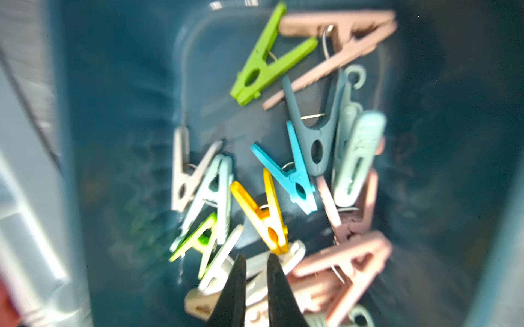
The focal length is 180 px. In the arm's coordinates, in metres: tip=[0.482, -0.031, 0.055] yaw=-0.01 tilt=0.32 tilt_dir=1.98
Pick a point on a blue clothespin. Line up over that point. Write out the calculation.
Blue clothespin: at (293, 179)
Spot straight below the gripper: (263, 233)
Offset right in the picture ≈ 0.019 m
Offset up in the picture ≈ 0.036 m
Picture right, in the arm's axes = (cos(yaw), sin(yaw)) = (cos(-0.01), sin(-0.01)) = (1.000, -0.010)
Picture up, in the arm's axes = (-sin(yaw), cos(yaw)) = (0.010, 1.000)
Move = offset right × picture right + offset up × picture up = 0.019 × (1.000, -0.010) + 0.036 × (0.010, 1.000) = (0.019, 0.036) m
Goal = tip + move = (0.482, -0.031) + (0.019, 0.036) = (0.501, 0.005) m
Distance to move = √(0.019² + 0.036²) = 0.041 m
Lined up to begin with (within 0.02 m)? 0.041 ≥ 0.02, so no
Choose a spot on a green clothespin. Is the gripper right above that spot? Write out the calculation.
Green clothespin: at (259, 74)
Spot straight below the gripper: (263, 233)
Offset right in the picture ≈ -0.004 m
Offset up in the picture ≈ 0.095 m
Picture right, in the arm's axes = (cos(yaw), sin(yaw)) = (cos(-0.01), sin(-0.01)) = (1.000, -0.010)
Picture up, in the arm's axes = (-sin(yaw), cos(yaw)) = (0.010, 1.000)
Move = offset right × picture right + offset up × picture up = -0.004 × (1.000, -0.010) + 0.095 × (0.010, 1.000) = (-0.003, 0.095) m
Goal = tip + move = (0.482, -0.031) + (-0.003, 0.095) = (0.479, 0.064) m
Distance to move = √((-0.003)² + 0.095²) = 0.095 m
Lined up (within 0.02 m)? 0.095 ≥ 0.02, so no
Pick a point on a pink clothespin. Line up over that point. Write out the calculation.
Pink clothespin: at (372, 23)
Spot straight below the gripper: (263, 233)
Offset right in the picture ≈ 0.056 m
Offset up in the picture ≈ 0.116 m
Picture right, in the arm's axes = (cos(yaw), sin(yaw)) = (cos(-0.01), sin(-0.01)) = (1.000, -0.010)
Picture up, in the arm's axes = (-sin(yaw), cos(yaw)) = (0.010, 1.000)
Move = offset right × picture right + offset up × picture up = 0.056 × (1.000, -0.010) + 0.116 × (0.010, 1.000) = (0.057, 0.115) m
Goal = tip + move = (0.482, -0.031) + (0.057, 0.115) = (0.539, 0.084) m
Distance to move = √(0.057² + 0.115²) = 0.128 m
Lined up to begin with (within 0.02 m)? 0.128 ≥ 0.02, so no
